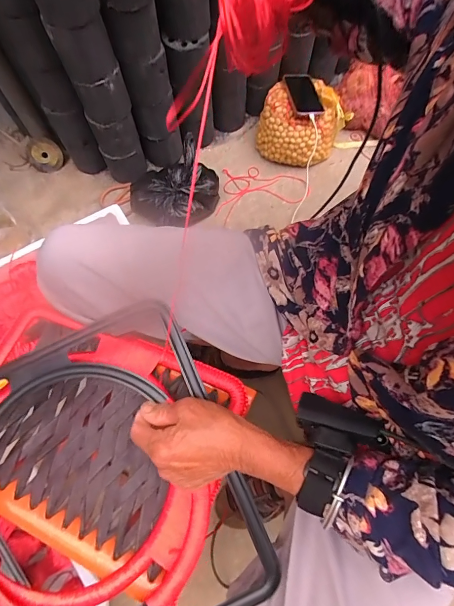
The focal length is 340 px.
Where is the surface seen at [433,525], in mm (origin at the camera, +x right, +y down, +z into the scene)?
(146, 158, 242)

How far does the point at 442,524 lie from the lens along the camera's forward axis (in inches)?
9.56

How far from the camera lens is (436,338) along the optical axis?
0.764 ft

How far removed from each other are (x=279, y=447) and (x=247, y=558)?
48.9cm

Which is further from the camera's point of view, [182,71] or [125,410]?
[182,71]

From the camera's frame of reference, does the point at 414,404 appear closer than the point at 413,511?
Yes

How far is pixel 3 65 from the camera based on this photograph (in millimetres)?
760

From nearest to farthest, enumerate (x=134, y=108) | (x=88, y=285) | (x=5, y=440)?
(x=88, y=285), (x=5, y=440), (x=134, y=108)

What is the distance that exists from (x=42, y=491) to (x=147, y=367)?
18.3cm

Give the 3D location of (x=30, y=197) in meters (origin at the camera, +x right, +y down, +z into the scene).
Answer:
(-0.548, -0.294, 0.956)

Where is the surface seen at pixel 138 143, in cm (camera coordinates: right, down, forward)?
(-22.1, -39.6, 85.0)

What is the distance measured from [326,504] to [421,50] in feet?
1.263

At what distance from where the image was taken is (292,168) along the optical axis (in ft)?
3.158

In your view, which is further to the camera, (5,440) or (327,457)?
(5,440)

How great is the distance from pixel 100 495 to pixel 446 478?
0.357m

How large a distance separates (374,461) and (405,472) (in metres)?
0.024

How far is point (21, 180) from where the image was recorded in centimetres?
98.2

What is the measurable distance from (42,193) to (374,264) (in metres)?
0.995

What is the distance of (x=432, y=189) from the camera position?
0.672 ft

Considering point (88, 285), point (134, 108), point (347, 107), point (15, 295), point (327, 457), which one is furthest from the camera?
point (347, 107)

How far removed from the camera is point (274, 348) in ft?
1.479

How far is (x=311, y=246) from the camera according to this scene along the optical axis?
399mm

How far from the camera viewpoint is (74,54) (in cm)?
63.4
